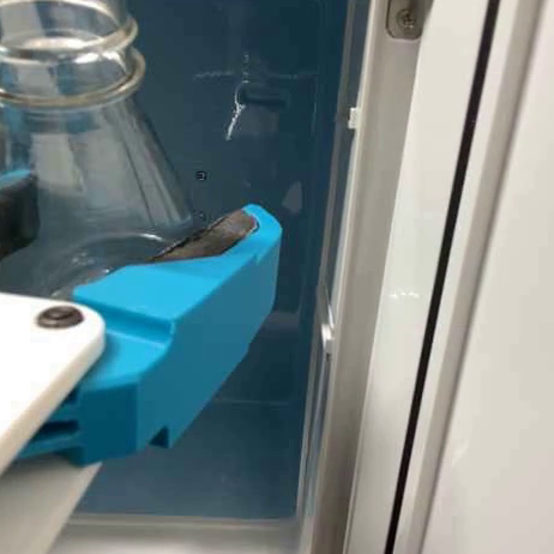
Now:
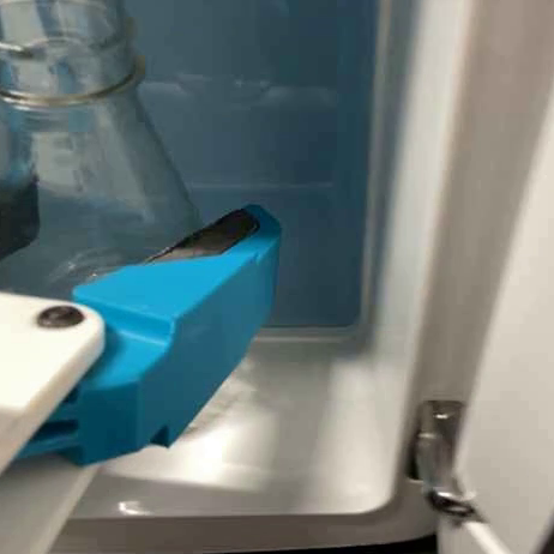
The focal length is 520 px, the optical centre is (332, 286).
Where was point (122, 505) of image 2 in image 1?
out of view
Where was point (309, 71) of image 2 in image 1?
[277, 328]
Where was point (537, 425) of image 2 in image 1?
out of view
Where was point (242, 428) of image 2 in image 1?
out of view
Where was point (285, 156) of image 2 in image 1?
[255, 380]
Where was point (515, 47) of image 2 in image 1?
[345, 416]
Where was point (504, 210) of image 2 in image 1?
[348, 476]
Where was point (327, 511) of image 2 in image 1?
out of view
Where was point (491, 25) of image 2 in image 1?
[336, 408]
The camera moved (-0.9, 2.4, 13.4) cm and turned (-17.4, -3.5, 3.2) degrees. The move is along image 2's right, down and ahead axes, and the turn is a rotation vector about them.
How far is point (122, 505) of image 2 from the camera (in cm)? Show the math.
In image 1: out of view, so can't triangulate
Depth ≈ 16.2 cm
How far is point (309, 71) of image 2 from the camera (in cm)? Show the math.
In image 1: (277, 328)
Lens distortion: small
Without the rotation = (277, 328) rotated by (17.4, 3.5, -3.2) degrees = (306, 170)
Parallax in y = 170 - 71 = 99 px
Pixels from centre = 170 - 286 = -116 px
Depth = (focal length · move down - pixels from centre · move ahead) / parallax = (520 · 2.4 - (-116) · 13.4) / 99 = (1248 - (-1554.4)) / 99 = 2802.4 / 99 = 28.3 cm
